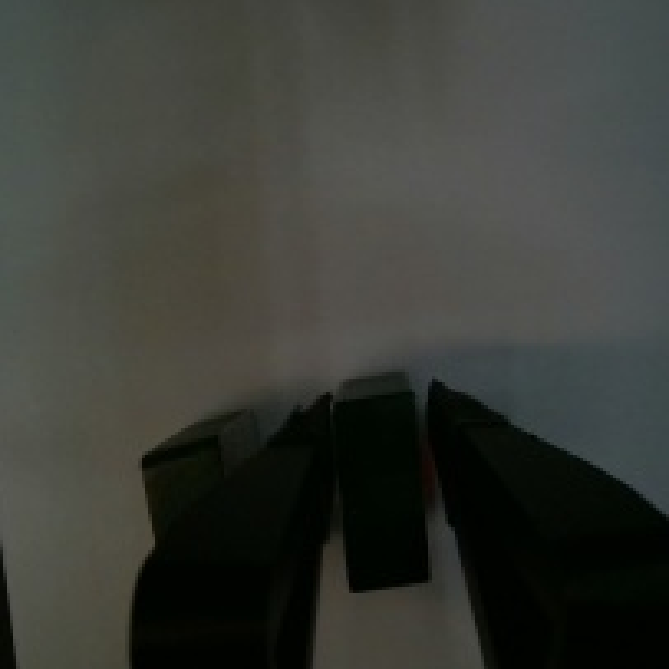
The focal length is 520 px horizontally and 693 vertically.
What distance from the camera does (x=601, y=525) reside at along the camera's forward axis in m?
0.074

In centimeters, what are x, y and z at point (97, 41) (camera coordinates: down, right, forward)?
(-7.2, -7.8, 17.4)

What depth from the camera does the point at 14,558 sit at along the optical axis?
0.591ft

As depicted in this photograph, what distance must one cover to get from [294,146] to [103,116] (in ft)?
0.210

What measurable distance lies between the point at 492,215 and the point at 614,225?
0.125ft

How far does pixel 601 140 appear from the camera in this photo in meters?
0.158

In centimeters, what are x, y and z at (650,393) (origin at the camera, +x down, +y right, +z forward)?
(1.4, 10.0, 15.7)

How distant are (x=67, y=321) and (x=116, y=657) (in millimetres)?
88

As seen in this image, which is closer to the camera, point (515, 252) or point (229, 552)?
point (229, 552)

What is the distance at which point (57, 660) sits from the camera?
0.179m

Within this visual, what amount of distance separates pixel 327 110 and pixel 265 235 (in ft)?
0.118

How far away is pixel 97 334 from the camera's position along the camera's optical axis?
17.4cm

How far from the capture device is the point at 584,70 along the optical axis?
15.8cm

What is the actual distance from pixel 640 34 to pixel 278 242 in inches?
4.84

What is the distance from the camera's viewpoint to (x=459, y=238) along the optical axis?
16.3 centimetres

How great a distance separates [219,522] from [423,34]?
13.1cm

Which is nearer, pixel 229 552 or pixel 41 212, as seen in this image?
pixel 229 552

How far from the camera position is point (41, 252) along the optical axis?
0.580 feet

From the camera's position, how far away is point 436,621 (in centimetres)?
16.1

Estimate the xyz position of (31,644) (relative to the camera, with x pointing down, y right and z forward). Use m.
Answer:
(0.081, -0.105, 0.180)

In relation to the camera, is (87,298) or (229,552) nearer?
(229,552)
